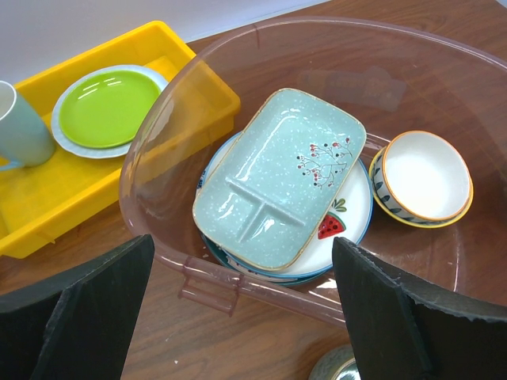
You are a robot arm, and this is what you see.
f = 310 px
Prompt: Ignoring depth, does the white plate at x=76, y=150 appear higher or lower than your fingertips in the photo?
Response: higher

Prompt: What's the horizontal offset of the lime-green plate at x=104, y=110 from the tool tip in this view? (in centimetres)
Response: left 22.1 centimetres

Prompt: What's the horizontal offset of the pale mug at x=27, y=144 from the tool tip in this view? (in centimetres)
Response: left 30.8 centimetres

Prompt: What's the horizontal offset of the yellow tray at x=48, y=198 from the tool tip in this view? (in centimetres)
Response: left 29.0 centimetres

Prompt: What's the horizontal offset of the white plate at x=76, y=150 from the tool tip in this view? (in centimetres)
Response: left 24.4 centimetres

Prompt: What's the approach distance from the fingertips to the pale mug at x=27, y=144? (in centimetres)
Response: 25.0 centimetres

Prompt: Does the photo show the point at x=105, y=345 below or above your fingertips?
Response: below

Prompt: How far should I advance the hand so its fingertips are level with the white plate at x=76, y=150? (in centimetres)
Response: 25.0 centimetres

